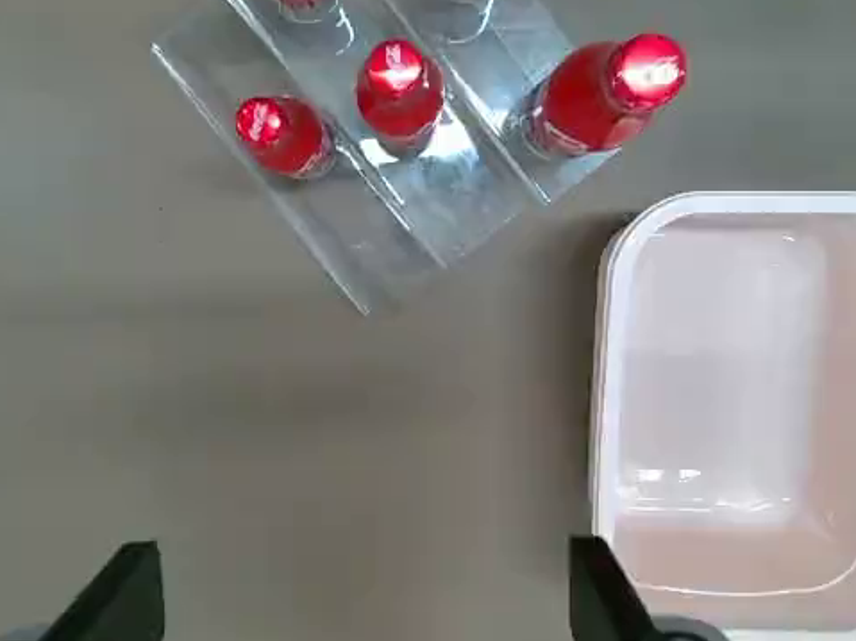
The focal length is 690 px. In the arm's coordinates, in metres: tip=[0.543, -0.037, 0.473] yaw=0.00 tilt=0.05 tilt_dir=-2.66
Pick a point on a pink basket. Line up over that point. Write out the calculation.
Pink basket: pixel (615, 388)
Where the gripper would land: (424, 290)
Gap right in the image ~ 0.136 m
Gap up in the image ~ -0.052 m
Image right, in the arm's axes = (cos(yaw), sin(yaw)) = (cos(0.00), sin(0.00)) = (1.000, 0.000)
Image up, in the arm's axes = (-sin(yaw), cos(yaw)) = (0.000, 1.000)
Move = gap right * image right + gap up * image up = 0.136 * (1.000, 0.000) + (-0.052) * (0.000, 1.000) = (0.136, -0.052) m
Goal = tip + move = (0.543, -0.037) + (0.136, -0.052) = (0.679, -0.089) m
Length of the move = sqrt(0.136**2 + (-0.052)**2) = 0.146 m
Lined up already (within 0.02 m)? 0.146 >= 0.02, so no
